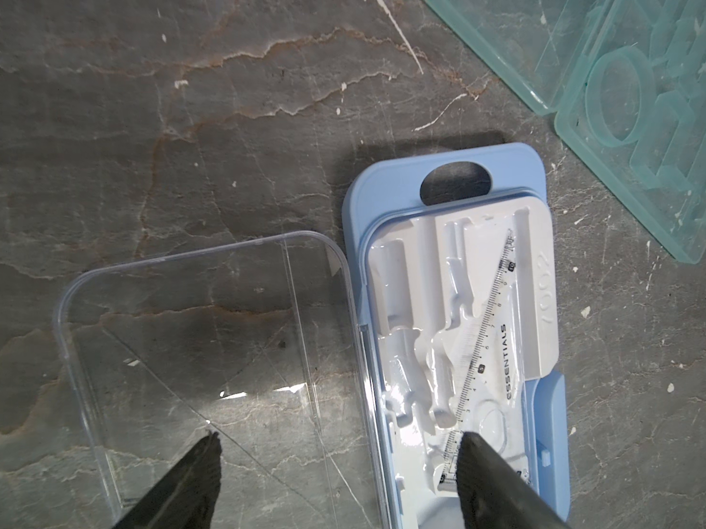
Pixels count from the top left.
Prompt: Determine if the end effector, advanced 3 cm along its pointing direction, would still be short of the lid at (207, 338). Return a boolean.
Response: True

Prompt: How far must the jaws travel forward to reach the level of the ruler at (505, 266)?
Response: Approximately 6.8 cm.

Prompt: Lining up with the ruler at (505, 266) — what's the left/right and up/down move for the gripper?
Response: Right 7.4 cm and up 2.7 cm.

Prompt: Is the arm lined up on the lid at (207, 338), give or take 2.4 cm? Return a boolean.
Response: False

